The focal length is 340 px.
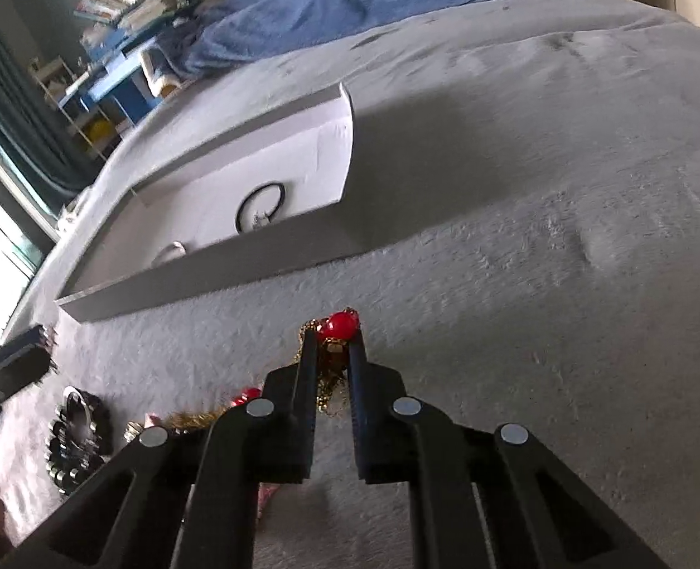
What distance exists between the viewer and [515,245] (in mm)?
152

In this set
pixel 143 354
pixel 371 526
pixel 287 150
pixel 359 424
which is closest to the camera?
pixel 359 424

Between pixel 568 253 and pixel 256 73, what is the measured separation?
2.599 ft

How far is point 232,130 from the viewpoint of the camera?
313 mm

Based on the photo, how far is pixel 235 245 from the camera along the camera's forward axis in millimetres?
178

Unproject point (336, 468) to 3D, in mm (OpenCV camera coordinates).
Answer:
(-4, 71, 118)

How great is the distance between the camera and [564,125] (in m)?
0.190

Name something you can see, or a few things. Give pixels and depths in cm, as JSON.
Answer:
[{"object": "box", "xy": [245, 261], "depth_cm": 18.9}]

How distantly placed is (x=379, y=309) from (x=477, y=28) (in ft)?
1.699

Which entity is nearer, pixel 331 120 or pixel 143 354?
pixel 143 354

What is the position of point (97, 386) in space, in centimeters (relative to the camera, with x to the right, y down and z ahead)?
(-18.7, 8.1, 19.8)

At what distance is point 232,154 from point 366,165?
6.65 inches

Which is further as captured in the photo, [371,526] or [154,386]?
[154,386]

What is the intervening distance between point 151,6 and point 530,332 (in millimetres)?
1516

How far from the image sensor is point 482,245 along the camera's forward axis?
6.29 inches

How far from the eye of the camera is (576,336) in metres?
0.114

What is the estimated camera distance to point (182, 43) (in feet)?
2.750

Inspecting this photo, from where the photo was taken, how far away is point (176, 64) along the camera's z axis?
0.822 metres
